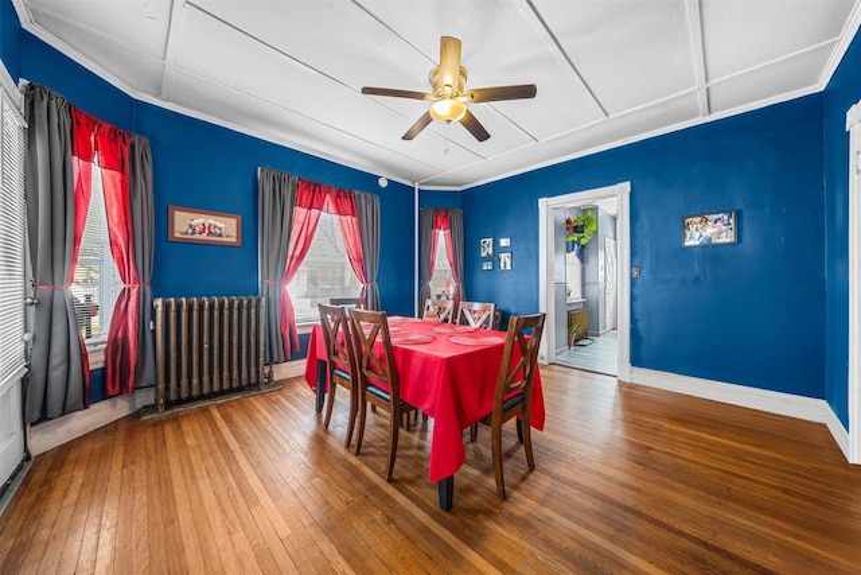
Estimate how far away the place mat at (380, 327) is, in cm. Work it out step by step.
Endpoints: (362, 328), (400, 328)
True size: about 31.1 cm
Size in the image = 400 - 362 = 38 px
Focal length: about 310 px
Depth = focal length * true size / size in the image = 310 * 31.1 / 38 = 253.7 cm
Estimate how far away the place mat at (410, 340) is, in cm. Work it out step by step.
Endpoints: (391, 339), (434, 339)
True size: about 29.1 cm
Size in the image = 434 - 391 = 43 px
Depth = focal length * true size / size in the image = 310 * 29.1 / 43 = 209.8 cm
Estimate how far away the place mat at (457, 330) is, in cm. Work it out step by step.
Endpoints: (432, 329), (475, 330)
True size: about 34.6 cm
Size in the image = sqrt((475 - 432)^2 + (330 - 329)^2) = 43 px
Depth = focal length * true size / size in the image = 310 * 34.6 / 43 = 249.4 cm
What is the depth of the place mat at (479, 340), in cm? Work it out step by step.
Endpoints: (449, 339), (503, 342)
True size: about 36.3 cm
Size in the image = sqrt((503 - 449)^2 + (342 - 339)^2) = 54 px
Depth = focal length * true size / size in the image = 310 * 36.3 / 54 = 208.4 cm
